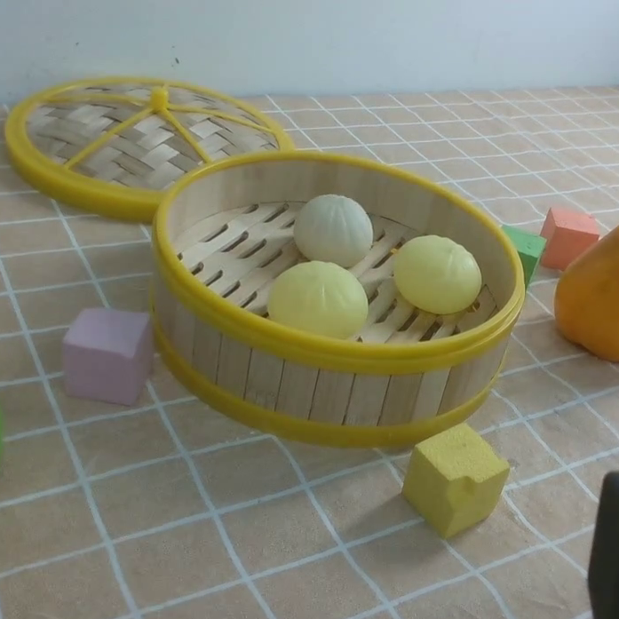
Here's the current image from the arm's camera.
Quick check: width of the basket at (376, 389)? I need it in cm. 19.2
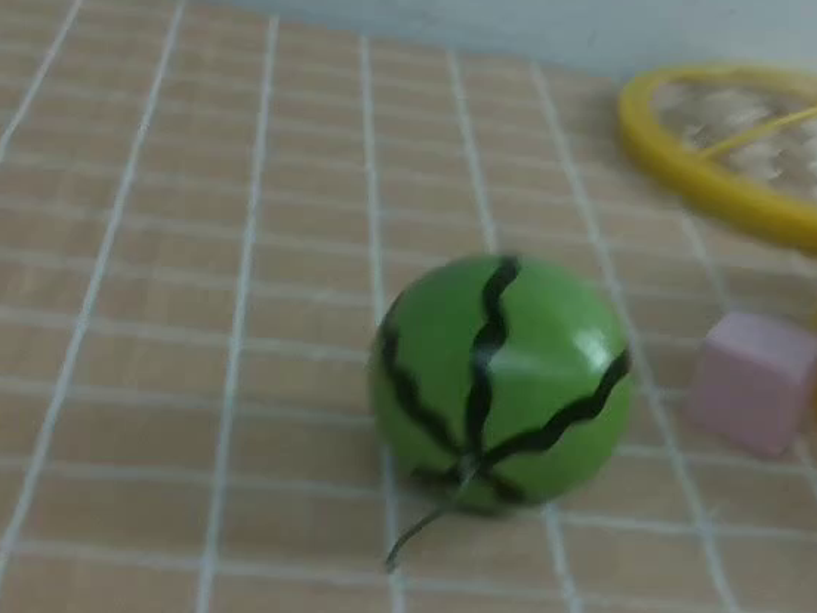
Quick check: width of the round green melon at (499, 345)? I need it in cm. 7.2
